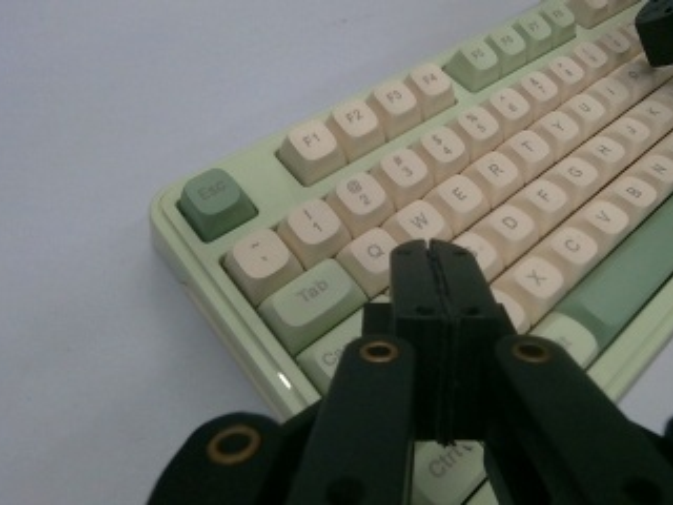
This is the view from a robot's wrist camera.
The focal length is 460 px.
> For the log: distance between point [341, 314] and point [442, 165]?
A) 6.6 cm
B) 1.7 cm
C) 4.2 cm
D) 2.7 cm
A
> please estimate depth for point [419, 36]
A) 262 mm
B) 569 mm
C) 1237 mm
A
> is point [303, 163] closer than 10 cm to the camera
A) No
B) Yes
A
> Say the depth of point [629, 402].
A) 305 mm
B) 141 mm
B
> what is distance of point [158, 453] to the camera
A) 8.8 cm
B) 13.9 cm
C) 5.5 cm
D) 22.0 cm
B
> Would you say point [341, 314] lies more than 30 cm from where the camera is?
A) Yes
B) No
B
